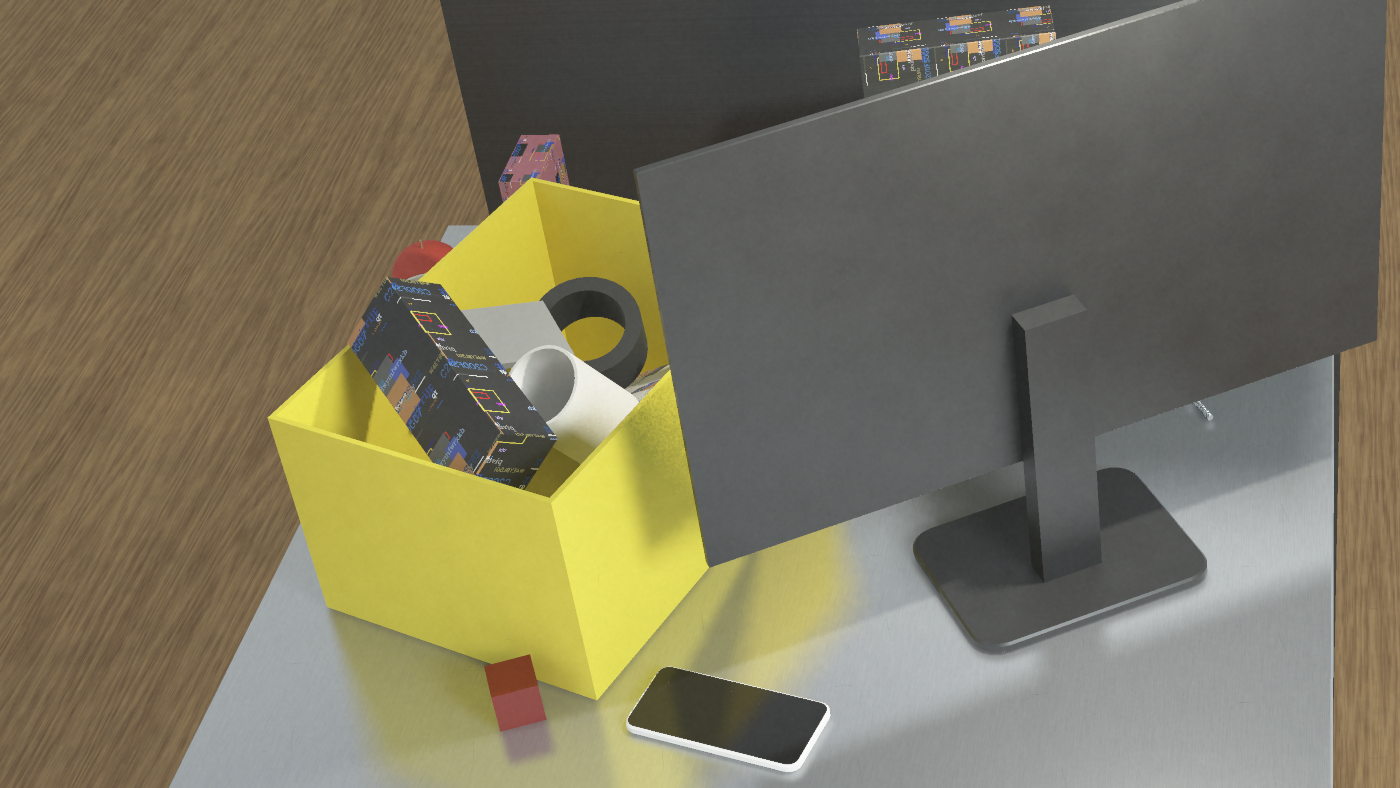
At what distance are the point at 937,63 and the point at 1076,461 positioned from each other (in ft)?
1.403

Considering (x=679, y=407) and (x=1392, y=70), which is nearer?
(x=679, y=407)

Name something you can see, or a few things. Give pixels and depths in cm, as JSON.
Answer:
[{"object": "monitor", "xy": [1020, 290], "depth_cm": 195.5}, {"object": "cube", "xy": [515, 692], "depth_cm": 204.8}]

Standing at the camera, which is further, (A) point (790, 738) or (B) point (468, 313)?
(B) point (468, 313)

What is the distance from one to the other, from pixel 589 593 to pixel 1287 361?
2.066 ft

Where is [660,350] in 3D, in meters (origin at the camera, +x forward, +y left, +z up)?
(2.390, 0.039, 0.043)

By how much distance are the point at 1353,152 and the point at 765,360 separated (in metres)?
0.518

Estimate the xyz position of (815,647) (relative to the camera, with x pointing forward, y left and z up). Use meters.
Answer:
(2.097, -0.099, -0.217)

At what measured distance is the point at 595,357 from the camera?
245.0cm

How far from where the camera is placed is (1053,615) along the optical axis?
2.072m

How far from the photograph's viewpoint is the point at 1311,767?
1909mm

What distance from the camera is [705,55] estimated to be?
269.6 cm

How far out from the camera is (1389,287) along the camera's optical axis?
3949 millimetres

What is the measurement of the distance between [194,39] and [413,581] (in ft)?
11.024

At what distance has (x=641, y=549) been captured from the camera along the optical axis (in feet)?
6.848

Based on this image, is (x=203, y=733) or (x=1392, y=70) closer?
(x=203, y=733)

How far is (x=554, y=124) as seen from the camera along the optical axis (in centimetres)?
279.4

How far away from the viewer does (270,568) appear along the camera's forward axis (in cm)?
378.4
